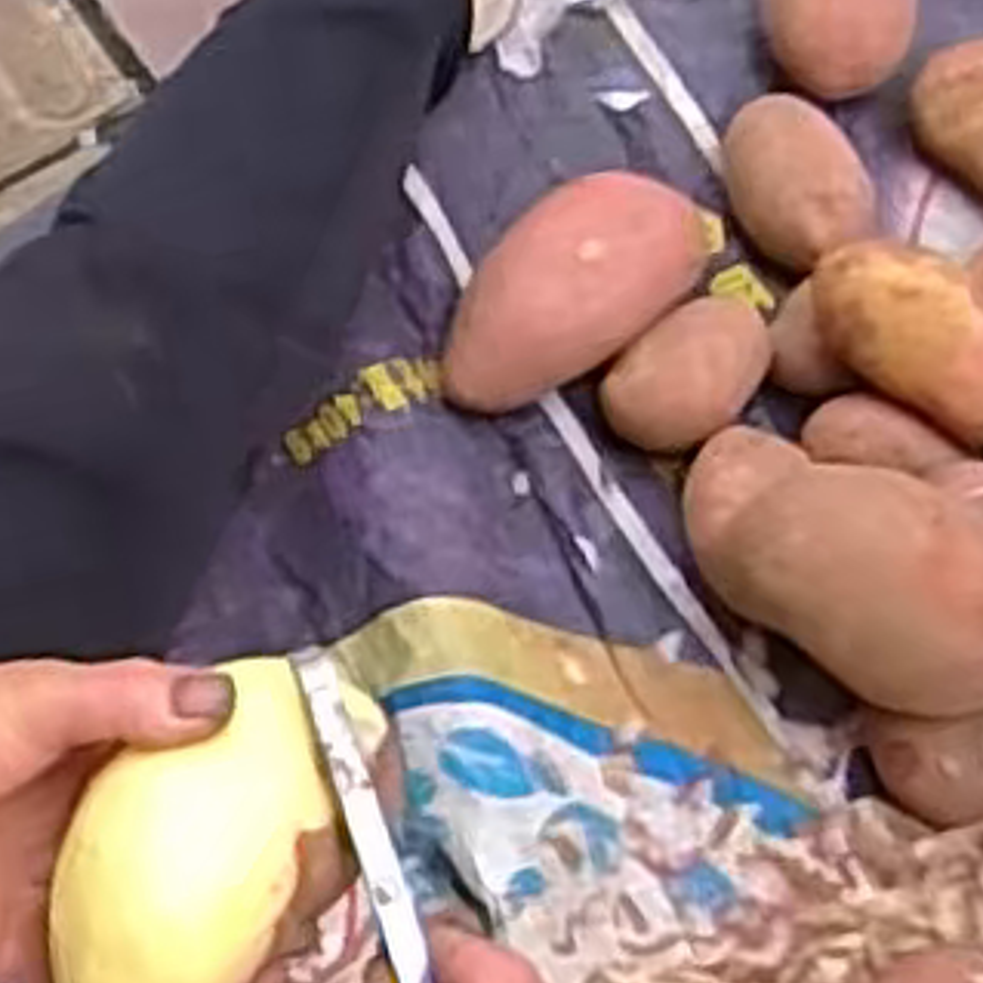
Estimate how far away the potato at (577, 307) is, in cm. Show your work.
Endpoints: (450, 401), (689, 197)
True size ≈ 14.7 cm
Size in the image = √((689 - 450)² + (401 - 197)²) = 314 px
Focal length ≈ 1860 px
Distance from the camera = focal length · true size / size in the image = 1860 · 14.7 / 314 = 87.1 cm
